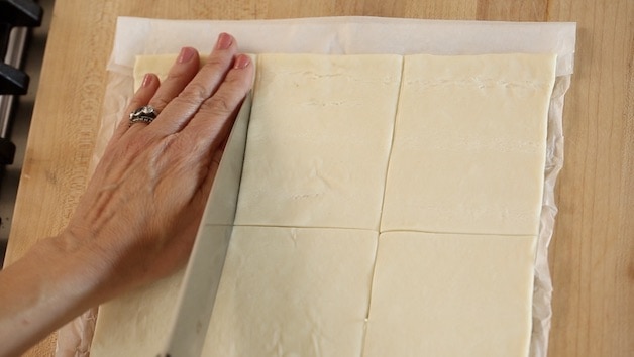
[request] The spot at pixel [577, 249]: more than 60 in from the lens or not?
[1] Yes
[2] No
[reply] [2]
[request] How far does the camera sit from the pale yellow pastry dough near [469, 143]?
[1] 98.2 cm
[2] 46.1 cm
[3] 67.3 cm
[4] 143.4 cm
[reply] [3]
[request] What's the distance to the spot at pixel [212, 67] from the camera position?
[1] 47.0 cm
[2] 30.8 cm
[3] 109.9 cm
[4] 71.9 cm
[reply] [4]
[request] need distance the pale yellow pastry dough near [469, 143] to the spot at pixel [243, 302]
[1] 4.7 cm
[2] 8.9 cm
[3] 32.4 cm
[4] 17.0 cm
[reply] [4]
